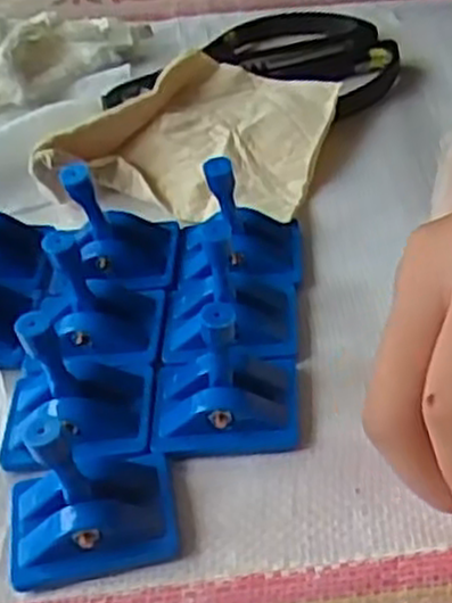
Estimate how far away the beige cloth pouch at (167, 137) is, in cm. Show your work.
Endpoints: (38, 144), (309, 191)
Physical span ≈ 11.3 cm
Span in the image = √((309 − 38)² + (191 − 144)²) = 275 px
Focal length ≈ 830 px
Distance = focal length × physical span ÷ span in the image = 830 × 11.3 ÷ 275 = 34.1 cm
